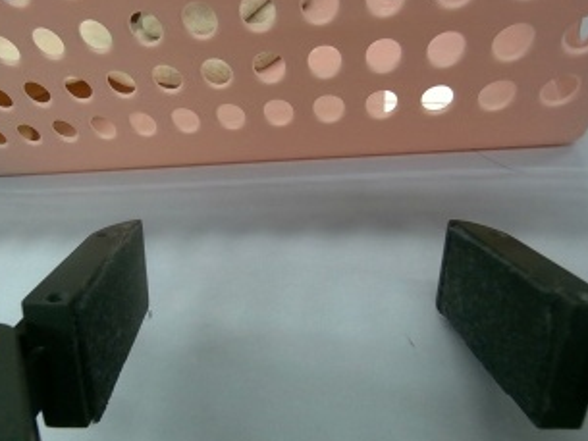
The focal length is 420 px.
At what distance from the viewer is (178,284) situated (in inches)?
4.72

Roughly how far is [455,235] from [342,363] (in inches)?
1.58

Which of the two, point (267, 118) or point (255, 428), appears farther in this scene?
point (267, 118)

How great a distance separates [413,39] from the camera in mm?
105

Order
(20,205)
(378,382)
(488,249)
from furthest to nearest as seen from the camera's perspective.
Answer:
1. (20,205)
2. (378,382)
3. (488,249)

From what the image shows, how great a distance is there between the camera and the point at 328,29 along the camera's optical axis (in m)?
0.104

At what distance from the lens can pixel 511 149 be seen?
0.441 feet

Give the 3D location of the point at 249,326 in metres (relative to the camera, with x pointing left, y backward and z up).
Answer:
(0.012, -0.109, -0.028)

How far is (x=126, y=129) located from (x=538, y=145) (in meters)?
0.129

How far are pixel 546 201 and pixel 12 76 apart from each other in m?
0.159

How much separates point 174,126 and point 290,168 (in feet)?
0.133

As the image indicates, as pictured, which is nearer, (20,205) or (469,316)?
(469,316)

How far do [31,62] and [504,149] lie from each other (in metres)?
0.144

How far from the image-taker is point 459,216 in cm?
12.2

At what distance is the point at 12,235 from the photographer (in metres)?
0.142

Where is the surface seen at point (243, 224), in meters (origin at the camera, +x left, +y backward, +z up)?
(0.016, -0.131, -0.001)

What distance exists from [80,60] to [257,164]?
2.48 inches

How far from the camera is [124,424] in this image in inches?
3.81

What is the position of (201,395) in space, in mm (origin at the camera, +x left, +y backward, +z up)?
(22, -99, -42)

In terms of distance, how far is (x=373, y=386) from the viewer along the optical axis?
0.096 metres

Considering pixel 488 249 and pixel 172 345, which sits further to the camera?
pixel 172 345

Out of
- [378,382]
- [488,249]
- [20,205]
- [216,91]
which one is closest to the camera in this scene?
[488,249]

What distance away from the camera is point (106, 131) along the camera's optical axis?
13.9 centimetres
